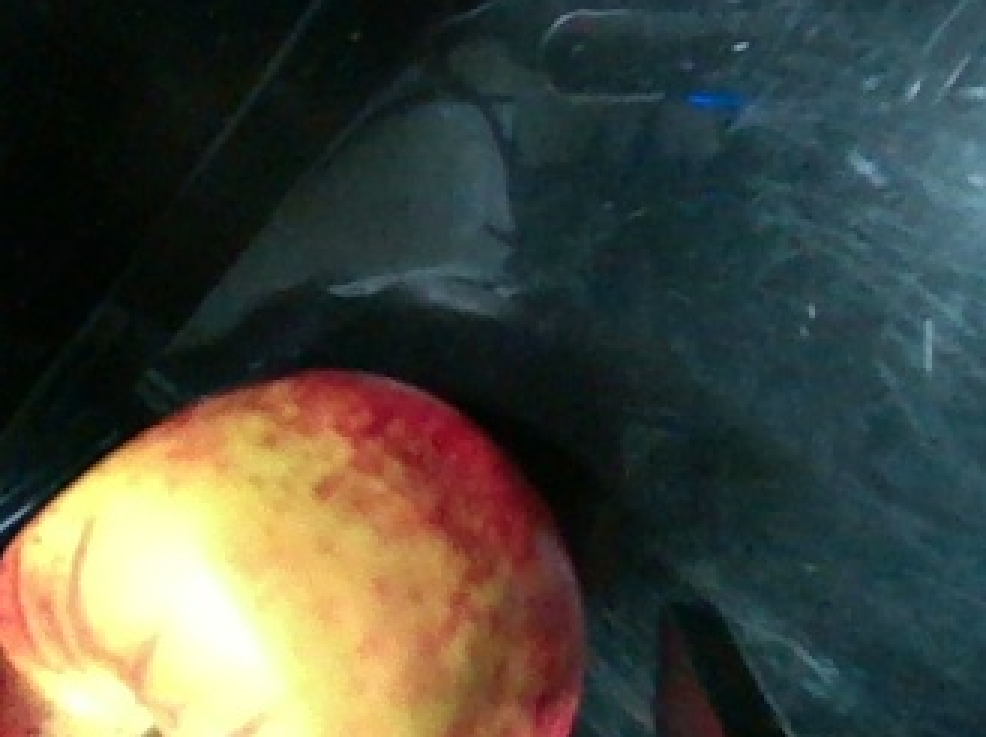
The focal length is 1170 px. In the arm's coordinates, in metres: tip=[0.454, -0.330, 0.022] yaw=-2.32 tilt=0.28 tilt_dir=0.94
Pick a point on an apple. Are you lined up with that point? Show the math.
Apple: at (283, 651)
Spot straight below the gripper: (317, 676)
Gap right in the picture ≈ 0.012 m (measured in the arm's xy plane; from this camera angle, the point appears left of the landing spot)
Gap up in the picture ≈ 0.025 m
Picture right, in the arm's axes = (cos(yaw), sin(yaw)) = (cos(-2.32), sin(-2.32)) = (-0.681, -0.732)
Picture up, in the arm's axes = (-sin(yaw), cos(yaw)) = (0.732, -0.681)
Move = gap right * picture right + gap up * picture up = 0.012 * (-0.681, -0.732) + 0.025 * (0.732, -0.681) = (0.010, -0.026) m
Target = tip + move = (0.454, -0.330) + (0.010, -0.026) = (0.464, -0.356) m
Length of the move = sqrt(0.010^2 + (-0.026)^2) = 0.028 m
Lined up (within 0.02 m)? 0.028 >= 0.02, so no
